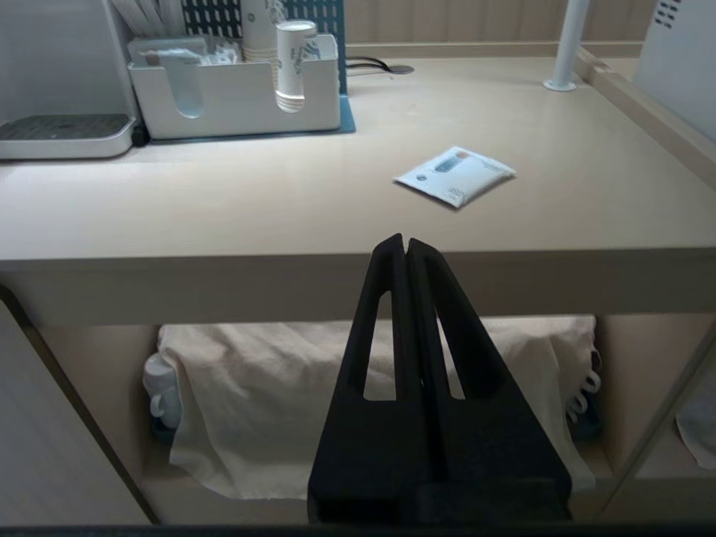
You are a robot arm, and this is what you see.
**How far off is point (243,414) from whoever took this picture?**
0.827 meters

**How far off is point (706,488) from whoever took this picture?**
0.845 meters

**How far off is point (186,192) from whoever took this picture?**
0.598 meters

**How far off is point (5,137) from whoever took this picture?**
0.671 meters

**How far off is point (467,91) from whoever took this picture?**
0.868 meters

**How far off is point (585,186) from whoever took this picture?**
0.593 meters

**Check whether the distance from the camera to point (89,174) is below 0.4 meters.**
no

**How far is it from point (706,488) over to point (585,186)?**
0.650 meters

